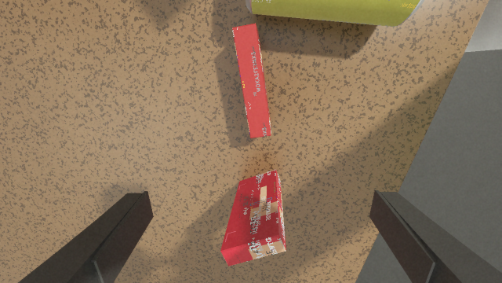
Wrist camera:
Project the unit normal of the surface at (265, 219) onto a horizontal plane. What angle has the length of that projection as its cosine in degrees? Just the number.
0
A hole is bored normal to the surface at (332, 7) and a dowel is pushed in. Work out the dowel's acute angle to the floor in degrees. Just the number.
31
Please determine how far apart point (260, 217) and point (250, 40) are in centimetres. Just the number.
14.0
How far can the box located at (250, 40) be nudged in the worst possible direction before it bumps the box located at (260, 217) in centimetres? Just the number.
5.0
